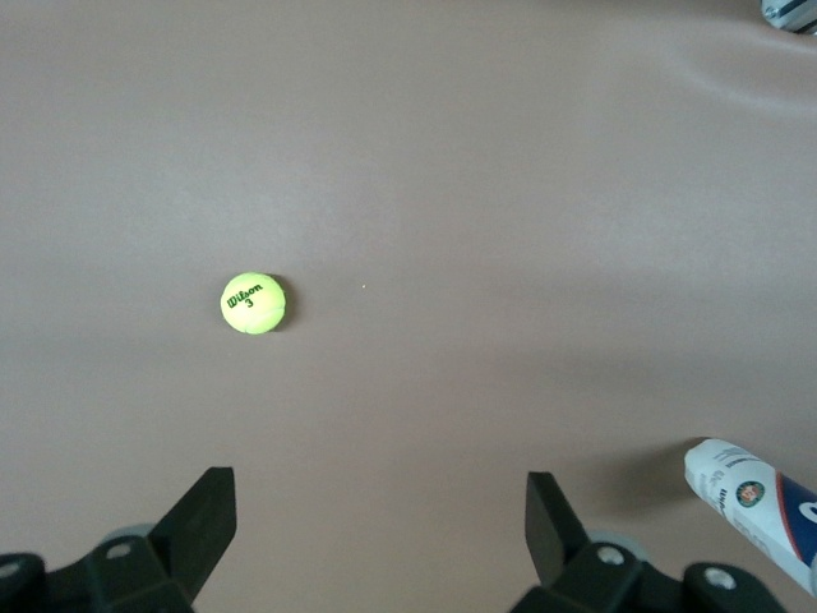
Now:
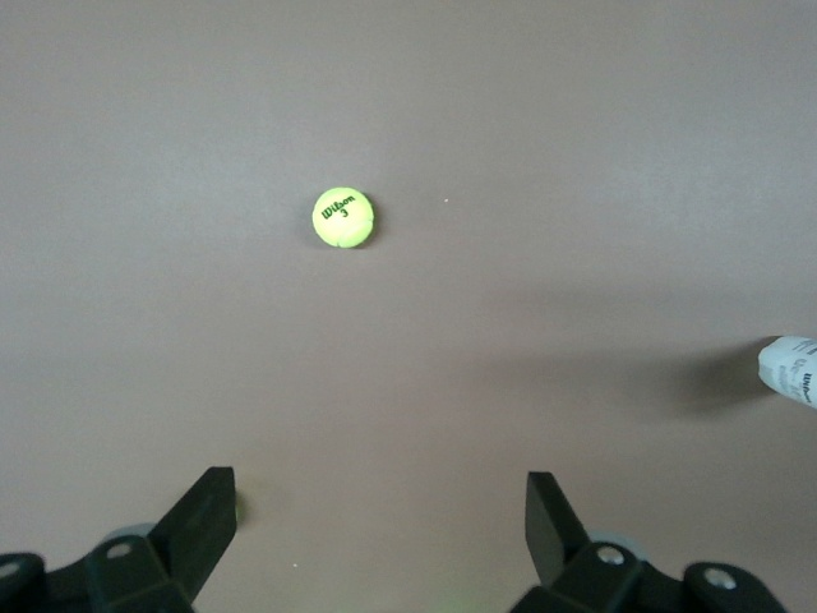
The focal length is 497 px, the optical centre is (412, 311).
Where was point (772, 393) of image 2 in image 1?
[697, 498]
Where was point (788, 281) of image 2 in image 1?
[716, 382]
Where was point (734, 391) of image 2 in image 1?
[660, 491]
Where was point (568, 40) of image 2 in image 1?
[491, 130]
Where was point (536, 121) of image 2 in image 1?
[457, 211]
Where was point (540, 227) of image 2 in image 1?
[460, 318]
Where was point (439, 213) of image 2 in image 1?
[356, 300]
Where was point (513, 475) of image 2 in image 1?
[430, 568]
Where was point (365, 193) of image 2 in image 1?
[279, 277]
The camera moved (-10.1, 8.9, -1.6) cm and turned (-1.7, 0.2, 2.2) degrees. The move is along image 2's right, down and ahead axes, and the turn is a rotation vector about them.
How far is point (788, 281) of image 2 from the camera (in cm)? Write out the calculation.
Match in image 1: (716, 382)
Lens distortion: small
With the camera's turn undone = (716, 382) rotated by (1.7, -0.2, -2.2) degrees = (715, 355)
Parallax in y = 355 - 281 = 74 px
Pixels from centre = 355 - 311 = 44 px
Depth = (focal length * move down - pixels from centre * move ahead) / parallax = (497 * 8.9 - 44 * (-1.6)) / 74 = (4423.3 - (-70.4)) / 74 = 4493.7 / 74 = 60.7 cm
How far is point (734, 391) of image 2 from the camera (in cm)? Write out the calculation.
Match in image 1: (660, 491)
Lens distortion: small
With the camera's turn undone = (660, 491) rotated by (1.7, -0.2, -2.2) degrees = (662, 465)
Parallax in y = 465 - 391 = 74 px
Pixels from centre = 465 - 311 = 154 px
Depth = (focal length * move down - pixels from centre * move ahead) / parallax = (497 * 8.9 - 154 * (-1.6)) / 74 = (4423.3 - (-246.4)) / 74 = 4669.7 / 74 = 63.1 cm
